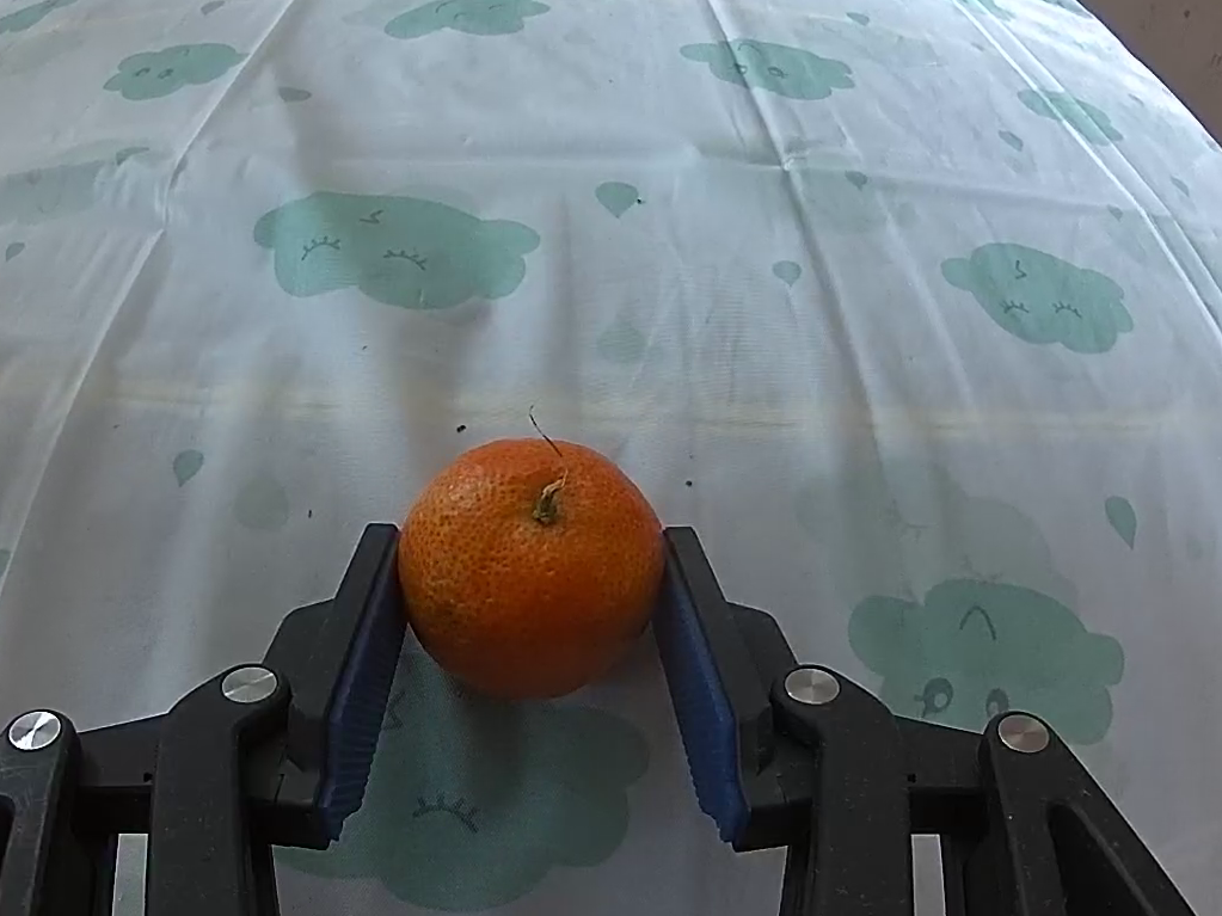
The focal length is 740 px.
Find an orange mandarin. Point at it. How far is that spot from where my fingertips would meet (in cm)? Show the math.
Where the fingertips would meet: at (530, 557), depth: about 12.9 cm
Orange mandarin: at (532, 579), depth: about 9.6 cm
Forward = object depth - fingertip depth = 9.6 - 12.9 = -3.3 cm
Right of the fingertips: about 0.0 cm
Down from the fingertips: about -0.6 cm
Straight-line distance = sqrt(forward^2 + right^2 + down^2) = sqrt((-3.3)^2 + 0.0^2 + (-0.6)^2) = 3.4 cm
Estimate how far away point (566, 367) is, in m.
0.158
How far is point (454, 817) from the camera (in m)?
0.099
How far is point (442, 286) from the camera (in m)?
0.173
